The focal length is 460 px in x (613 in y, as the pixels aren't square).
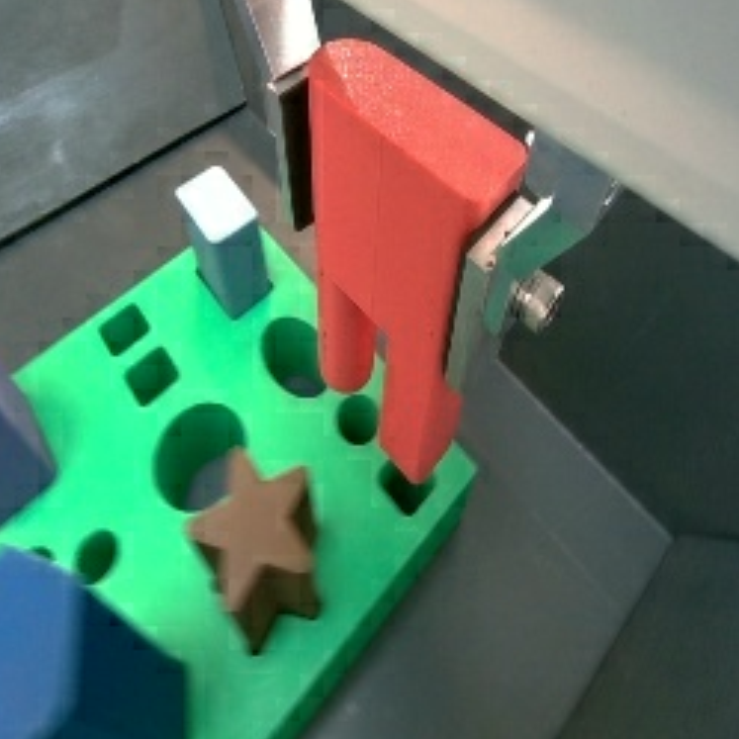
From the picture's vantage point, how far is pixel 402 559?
0.23 m

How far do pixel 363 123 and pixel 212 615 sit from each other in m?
0.19

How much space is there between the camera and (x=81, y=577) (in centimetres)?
23.7

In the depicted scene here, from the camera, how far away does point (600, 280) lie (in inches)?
10.97

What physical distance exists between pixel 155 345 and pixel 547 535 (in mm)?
264

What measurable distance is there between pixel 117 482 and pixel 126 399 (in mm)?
42

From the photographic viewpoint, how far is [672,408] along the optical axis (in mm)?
269

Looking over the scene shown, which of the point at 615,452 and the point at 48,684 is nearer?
the point at 48,684

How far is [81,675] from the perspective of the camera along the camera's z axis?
0.12 metres

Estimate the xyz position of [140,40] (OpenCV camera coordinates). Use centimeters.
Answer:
(-22.8, -24.7, 45.2)

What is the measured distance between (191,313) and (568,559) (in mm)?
268

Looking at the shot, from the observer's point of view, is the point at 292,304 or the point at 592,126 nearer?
the point at 592,126

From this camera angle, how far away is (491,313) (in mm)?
112

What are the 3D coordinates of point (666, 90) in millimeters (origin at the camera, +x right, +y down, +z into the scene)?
(39, -27, 60)

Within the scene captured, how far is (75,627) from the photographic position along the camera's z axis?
12.6 cm

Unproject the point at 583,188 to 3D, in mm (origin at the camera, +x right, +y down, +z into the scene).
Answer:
(40, -26, 87)

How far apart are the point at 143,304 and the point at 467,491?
22.9 centimetres

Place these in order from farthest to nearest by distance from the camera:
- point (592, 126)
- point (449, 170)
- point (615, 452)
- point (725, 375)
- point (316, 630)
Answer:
point (615, 452) → point (725, 375) → point (316, 630) → point (449, 170) → point (592, 126)

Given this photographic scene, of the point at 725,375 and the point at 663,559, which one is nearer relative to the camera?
the point at 725,375

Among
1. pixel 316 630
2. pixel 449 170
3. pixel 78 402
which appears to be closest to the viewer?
pixel 449 170

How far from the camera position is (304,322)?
304 mm

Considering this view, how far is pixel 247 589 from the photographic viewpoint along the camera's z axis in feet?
0.59

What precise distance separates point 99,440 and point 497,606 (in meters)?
0.24
